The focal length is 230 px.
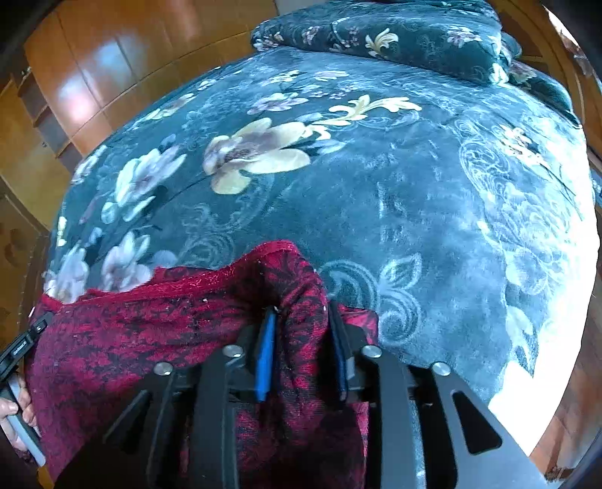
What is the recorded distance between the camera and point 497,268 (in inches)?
5.33

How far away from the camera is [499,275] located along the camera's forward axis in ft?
0.434

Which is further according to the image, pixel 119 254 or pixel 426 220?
pixel 119 254

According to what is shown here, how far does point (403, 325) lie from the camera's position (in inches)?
5.23

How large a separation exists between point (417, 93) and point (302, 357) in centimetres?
45.3

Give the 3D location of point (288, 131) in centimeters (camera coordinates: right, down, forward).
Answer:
(-1.6, -16.6, 28.6)

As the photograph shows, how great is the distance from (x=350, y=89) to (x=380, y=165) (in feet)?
0.900

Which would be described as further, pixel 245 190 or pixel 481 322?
pixel 245 190

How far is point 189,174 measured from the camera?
0.288m

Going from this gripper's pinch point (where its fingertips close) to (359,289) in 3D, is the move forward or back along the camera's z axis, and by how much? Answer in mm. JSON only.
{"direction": "forward", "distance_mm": 22}

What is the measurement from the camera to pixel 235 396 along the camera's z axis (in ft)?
0.205

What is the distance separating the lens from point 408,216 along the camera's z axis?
6.84 inches

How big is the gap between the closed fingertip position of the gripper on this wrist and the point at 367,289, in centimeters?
5.0

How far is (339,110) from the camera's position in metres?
0.303

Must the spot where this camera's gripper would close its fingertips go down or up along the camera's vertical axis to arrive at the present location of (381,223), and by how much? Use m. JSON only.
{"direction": "up", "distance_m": 0.059}

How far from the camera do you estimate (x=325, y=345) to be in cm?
9.6

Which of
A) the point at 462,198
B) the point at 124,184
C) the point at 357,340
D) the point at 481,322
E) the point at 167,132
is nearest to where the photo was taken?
the point at 357,340

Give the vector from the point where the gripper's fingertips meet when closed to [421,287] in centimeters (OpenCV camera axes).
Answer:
(8.2, -1.2, 1.4)

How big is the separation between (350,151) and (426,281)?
0.162 metres

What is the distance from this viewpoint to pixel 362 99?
0.317 metres

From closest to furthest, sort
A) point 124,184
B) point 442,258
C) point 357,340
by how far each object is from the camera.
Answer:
point 357,340, point 442,258, point 124,184

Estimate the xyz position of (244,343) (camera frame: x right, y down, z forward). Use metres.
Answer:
(-0.022, 0.036, 0.084)

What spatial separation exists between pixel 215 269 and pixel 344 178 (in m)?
0.145

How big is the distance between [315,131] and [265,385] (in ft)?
0.948

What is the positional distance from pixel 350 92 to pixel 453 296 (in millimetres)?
392

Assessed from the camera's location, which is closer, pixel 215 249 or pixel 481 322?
pixel 481 322

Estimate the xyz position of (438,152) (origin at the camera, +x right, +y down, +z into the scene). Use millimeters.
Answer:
(155, -112, 209)
